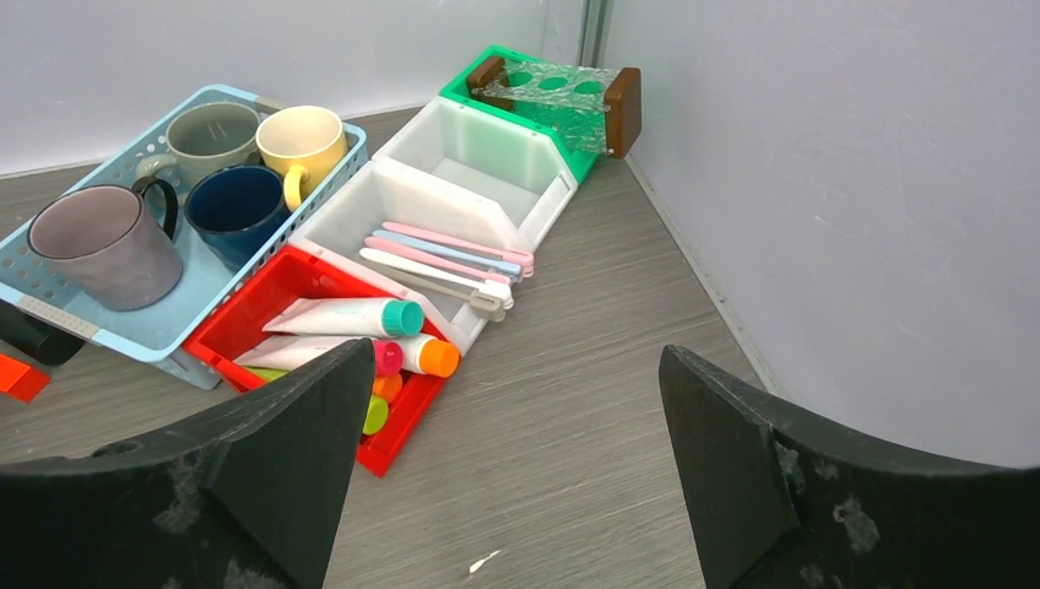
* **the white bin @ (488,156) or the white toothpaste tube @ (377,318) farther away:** the white bin
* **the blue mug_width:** 91 millimeters
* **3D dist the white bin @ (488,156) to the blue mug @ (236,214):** 269 millimeters
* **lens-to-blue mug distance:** 519 millimeters
